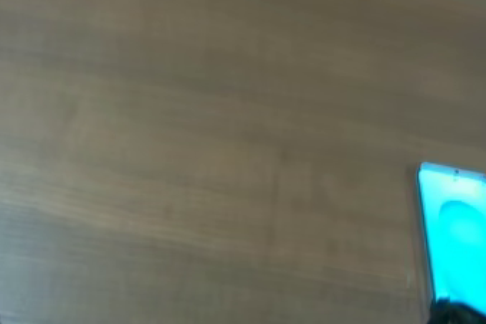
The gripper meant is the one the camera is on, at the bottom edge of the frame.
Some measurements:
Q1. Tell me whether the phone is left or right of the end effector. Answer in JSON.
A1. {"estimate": "right"}

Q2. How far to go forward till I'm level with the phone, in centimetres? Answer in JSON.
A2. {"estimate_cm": 20.7}

